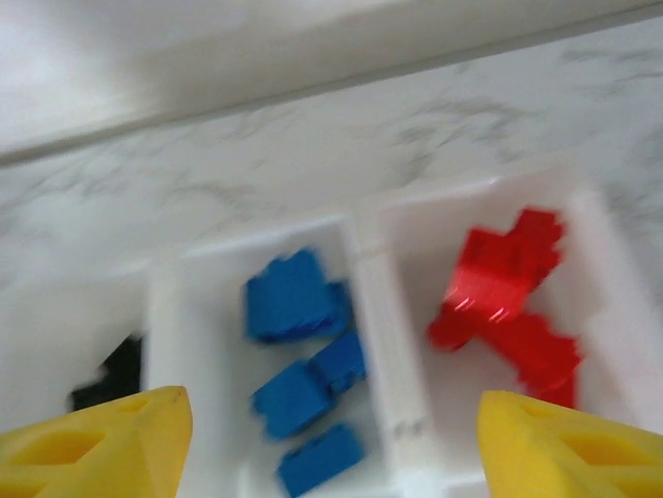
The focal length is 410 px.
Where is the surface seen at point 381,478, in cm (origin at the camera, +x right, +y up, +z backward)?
(3.0, -13.6, -24.3)

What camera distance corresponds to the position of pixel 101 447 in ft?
0.21

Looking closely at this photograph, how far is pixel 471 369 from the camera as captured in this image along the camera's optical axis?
0.842ft

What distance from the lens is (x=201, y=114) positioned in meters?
0.40

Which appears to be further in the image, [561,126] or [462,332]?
[561,126]

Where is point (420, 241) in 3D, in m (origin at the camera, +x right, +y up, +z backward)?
(0.059, 0.007, -0.271)

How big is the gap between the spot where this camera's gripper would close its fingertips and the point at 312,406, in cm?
15.3

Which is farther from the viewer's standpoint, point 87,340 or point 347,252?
point 87,340

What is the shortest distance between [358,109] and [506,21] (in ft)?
0.49

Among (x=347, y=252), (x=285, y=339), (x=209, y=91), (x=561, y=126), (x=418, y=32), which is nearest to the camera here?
(x=347, y=252)

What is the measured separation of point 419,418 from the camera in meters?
0.18

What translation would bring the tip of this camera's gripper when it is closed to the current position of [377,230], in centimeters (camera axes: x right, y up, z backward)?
(2.5, 4.8, -13.0)

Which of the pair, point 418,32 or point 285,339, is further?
point 418,32

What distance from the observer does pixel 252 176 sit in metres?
0.36

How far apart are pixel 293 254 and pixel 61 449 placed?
0.18 metres

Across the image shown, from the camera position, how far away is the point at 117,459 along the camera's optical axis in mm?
64

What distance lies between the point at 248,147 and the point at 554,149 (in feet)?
0.83

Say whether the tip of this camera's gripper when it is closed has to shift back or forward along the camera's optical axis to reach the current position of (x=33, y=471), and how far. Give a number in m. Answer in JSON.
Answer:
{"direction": "back", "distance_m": 0.035}

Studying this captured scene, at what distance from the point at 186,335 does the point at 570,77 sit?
13.74 inches

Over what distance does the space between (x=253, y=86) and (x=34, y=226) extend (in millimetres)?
250

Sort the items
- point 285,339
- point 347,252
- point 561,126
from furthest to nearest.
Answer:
point 561,126
point 285,339
point 347,252

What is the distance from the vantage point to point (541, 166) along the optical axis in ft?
0.72

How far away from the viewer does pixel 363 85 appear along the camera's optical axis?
14.62 inches

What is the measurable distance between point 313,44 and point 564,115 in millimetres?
215

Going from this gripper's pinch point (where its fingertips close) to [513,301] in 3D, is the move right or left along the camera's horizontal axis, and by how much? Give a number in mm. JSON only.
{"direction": "right", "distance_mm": 79}

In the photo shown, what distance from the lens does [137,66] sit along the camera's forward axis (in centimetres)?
35.7

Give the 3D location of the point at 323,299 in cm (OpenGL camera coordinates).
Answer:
(-0.4, -2.5, -21.6)
